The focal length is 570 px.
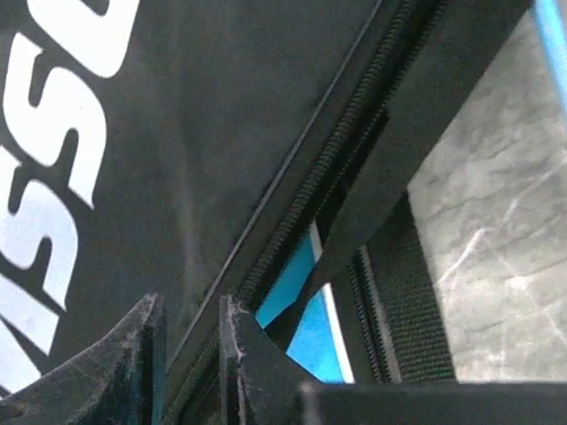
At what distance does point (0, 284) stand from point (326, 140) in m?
0.139

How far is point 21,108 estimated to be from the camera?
20.6 centimetres

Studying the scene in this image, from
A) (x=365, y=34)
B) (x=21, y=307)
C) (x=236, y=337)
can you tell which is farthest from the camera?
(x=21, y=307)

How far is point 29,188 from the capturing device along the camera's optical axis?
20.8cm

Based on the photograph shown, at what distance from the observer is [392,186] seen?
0.666 feet

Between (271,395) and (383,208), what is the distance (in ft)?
0.437

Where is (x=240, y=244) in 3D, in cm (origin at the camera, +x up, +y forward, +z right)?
(-1.1, 19.5, -1.5)

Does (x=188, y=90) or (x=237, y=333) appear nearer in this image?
(x=237, y=333)

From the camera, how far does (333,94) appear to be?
189 mm

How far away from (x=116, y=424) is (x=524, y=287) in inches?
6.57

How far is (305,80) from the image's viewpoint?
19.0 cm

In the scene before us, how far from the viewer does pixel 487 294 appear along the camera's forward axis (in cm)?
20.8

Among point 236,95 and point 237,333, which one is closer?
point 237,333

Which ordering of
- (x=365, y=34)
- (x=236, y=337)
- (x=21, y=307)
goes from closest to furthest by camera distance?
(x=236, y=337)
(x=365, y=34)
(x=21, y=307)

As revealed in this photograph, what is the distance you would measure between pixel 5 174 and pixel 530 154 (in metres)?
0.190

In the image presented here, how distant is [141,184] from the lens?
20.0 cm

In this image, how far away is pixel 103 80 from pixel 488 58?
0.430 ft

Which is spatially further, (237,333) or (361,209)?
(361,209)

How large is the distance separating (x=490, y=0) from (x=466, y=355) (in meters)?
0.119

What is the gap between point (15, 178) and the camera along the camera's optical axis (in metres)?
0.209

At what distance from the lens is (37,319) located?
0.694 feet

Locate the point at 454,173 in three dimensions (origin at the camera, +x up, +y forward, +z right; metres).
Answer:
(0.014, 0.209, 0.059)

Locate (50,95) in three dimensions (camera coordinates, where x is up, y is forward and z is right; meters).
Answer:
(0.043, 0.203, -0.086)
